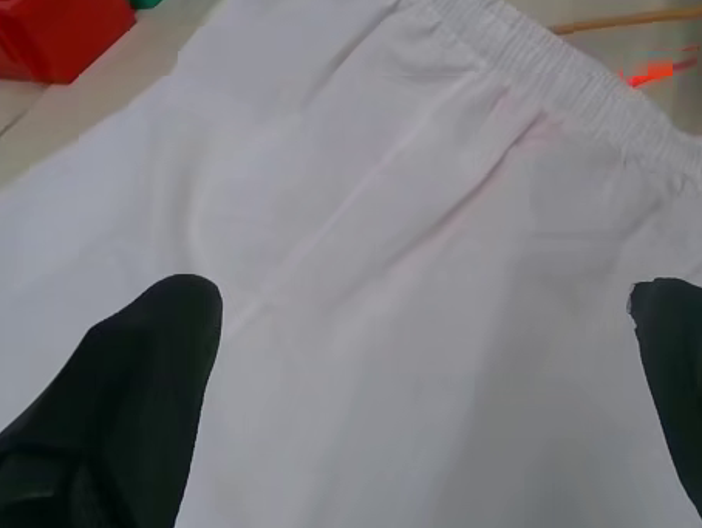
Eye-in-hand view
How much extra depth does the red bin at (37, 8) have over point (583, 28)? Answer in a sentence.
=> From the viewpoint, the red bin at (37, 8) is farther than point (583, 28) by approximately 13.4 cm.
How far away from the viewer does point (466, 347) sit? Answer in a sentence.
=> Point (466, 347) has a depth from the camera of 23.6 cm.
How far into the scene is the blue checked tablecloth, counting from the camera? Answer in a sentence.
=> The camera can't see the blue checked tablecloth from here.
